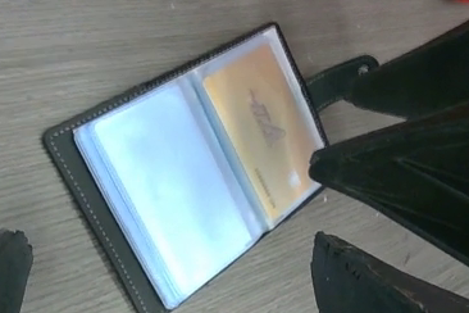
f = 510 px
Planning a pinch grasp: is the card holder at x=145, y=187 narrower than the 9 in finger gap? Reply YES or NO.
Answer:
YES.
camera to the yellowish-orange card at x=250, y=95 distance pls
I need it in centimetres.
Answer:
~27.3 cm.
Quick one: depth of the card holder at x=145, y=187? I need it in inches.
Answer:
~9.4 in.
